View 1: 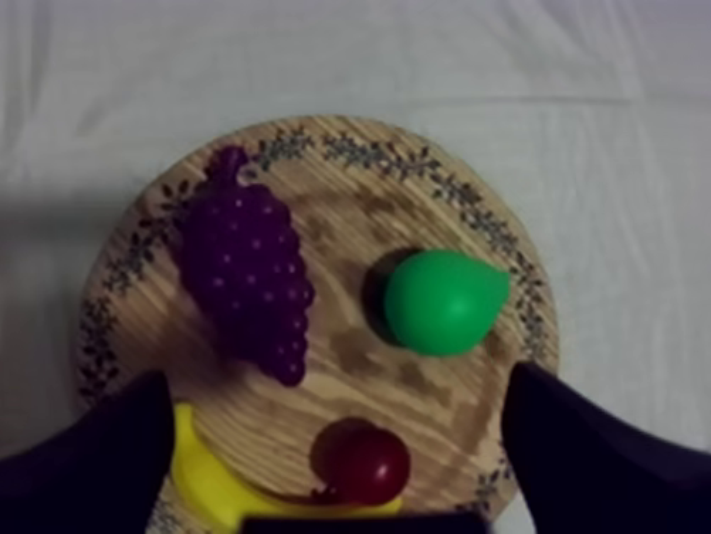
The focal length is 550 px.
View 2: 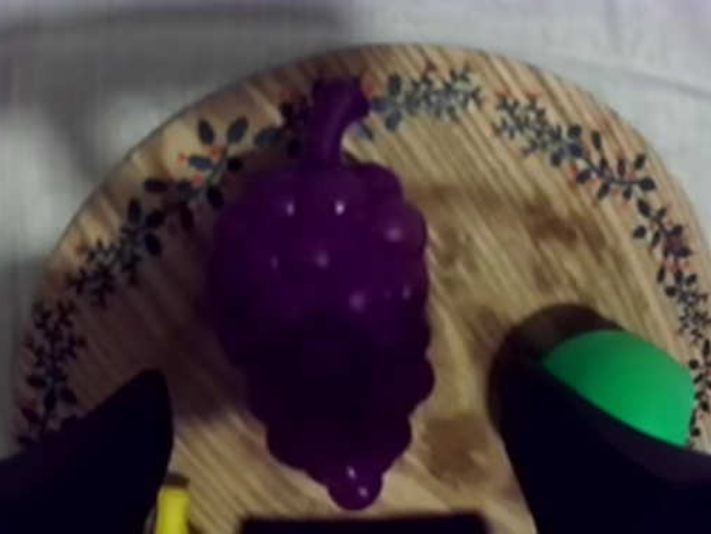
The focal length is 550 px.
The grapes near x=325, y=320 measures 6.2 cm across.
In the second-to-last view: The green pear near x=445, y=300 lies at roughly 30.9 cm from the camera.
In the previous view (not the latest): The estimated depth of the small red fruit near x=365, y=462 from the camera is 30.5 cm.
